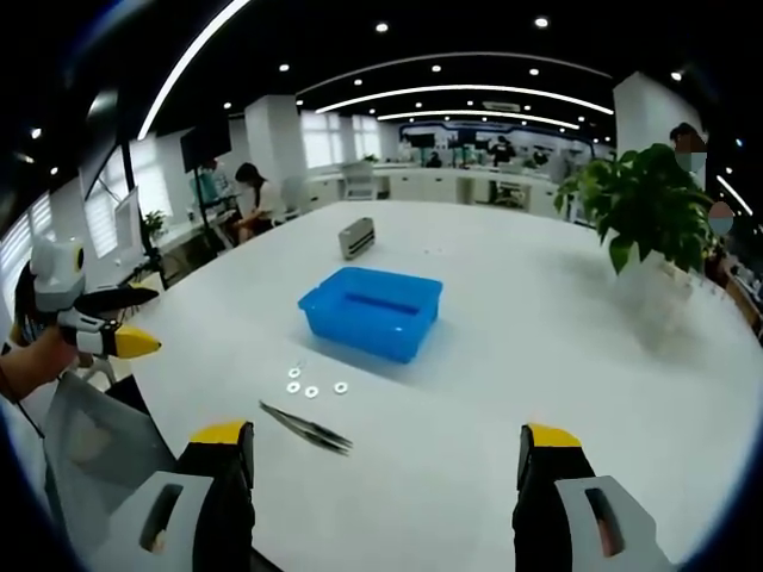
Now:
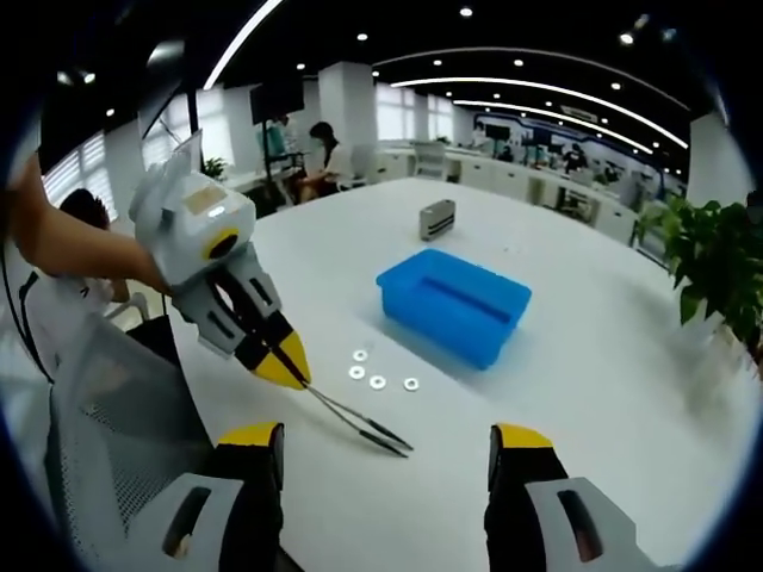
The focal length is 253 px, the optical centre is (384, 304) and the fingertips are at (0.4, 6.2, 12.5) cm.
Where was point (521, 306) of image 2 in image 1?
[434, 299]
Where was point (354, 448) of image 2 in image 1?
[301, 450]
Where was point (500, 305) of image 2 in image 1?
[413, 303]
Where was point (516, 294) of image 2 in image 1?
[428, 289]
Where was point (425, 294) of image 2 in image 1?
[346, 308]
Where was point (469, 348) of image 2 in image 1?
[390, 346]
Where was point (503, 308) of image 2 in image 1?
[416, 304]
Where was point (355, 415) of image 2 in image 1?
[298, 421]
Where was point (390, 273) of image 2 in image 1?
[311, 295]
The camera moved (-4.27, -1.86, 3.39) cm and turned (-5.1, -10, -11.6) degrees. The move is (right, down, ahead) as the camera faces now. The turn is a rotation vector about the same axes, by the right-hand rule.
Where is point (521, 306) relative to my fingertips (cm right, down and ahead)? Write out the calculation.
Match in image 1: (434, 299)
Lens distortion: too large to triangulate
Estimated depth ~ 26.4 cm
Right of the camera ~ 16.0 cm
Down from the camera ~ 0.3 cm
Offset = (right, down, depth) - fingertips = (16.0, 0.3, 26.4) - (0.4, 6.2, 12.5) = (15.6, -5.9, 13.9) cm
If I closed now, would that point be between the fingertips? no
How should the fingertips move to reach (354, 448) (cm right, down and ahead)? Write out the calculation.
Match in image 1: (301, 450)
Lens distortion: too large to triangulate
Estimated depth ~ 19.4 cm
Right of the camera ~ -2.6 cm
Down from the camera ~ 12.6 cm
Offset = (right, down, depth) - fingertips = (-2.6, 12.6, 19.4) - (0.4, 6.2, 12.5) = (-3.0, 6.4, 6.9) cm
If I closed now, would that point be between the fingertips? no
